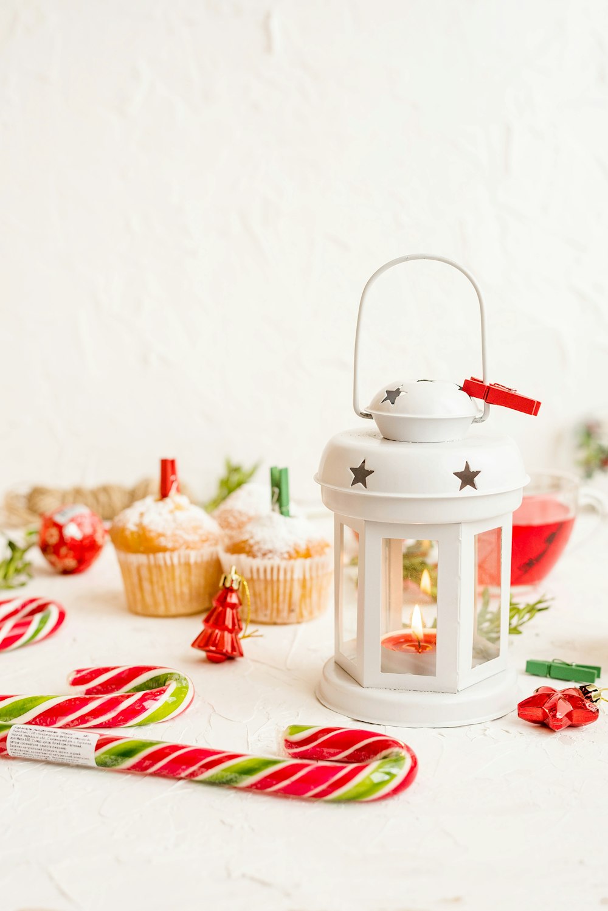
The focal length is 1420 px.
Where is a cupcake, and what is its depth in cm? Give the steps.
Position in the image: (168, 556)
Opposite edges: (154, 497), (180, 613)
Size in pixels = √((180 − 154)² + (613 − 497)²) = 119 px
Actual size ≈ 6.5 cm
Depth = focal length × actual size / size in pixels = 1420 × 6.5 / 119 = 77.6 cm
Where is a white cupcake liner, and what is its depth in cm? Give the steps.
Position in the image: (284, 585)
Opposite edges: (224, 571), (329, 594)
Size in pixels = √((329 − 224)² + (594 − 571)²) = 107 px
Actual size ≈ 5.7 cm
Depth = focal length × actual size / size in pixels = 1420 × 5.7 / 107 = 75.6 cm
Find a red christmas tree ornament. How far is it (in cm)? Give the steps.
Position in the image: (223, 622)
Opposite edges: (215, 663), (234, 567)
Size in pixels = √((234 − 215)² + (663 − 567)²) = 98 px
Actual size ≈ 4.8 cm
Depth = focal length × actual size / size in pixels = 1420 × 4.8 / 98 = 69.6 cm
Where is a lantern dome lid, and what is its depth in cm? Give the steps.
Position in the image: (419, 467)
Opposite edges: (318, 467), (525, 469)
Size in pixels = √((525 − 318)² + (469 − 467)²) = 207 px
Actual size ≈ 8.9 cm
Depth = focal length × actual size / size in pixels = 1420 × 8.9 / 207 = 61.1 cm
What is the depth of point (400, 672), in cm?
64.0
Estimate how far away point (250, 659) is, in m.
0.706
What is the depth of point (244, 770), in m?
0.577
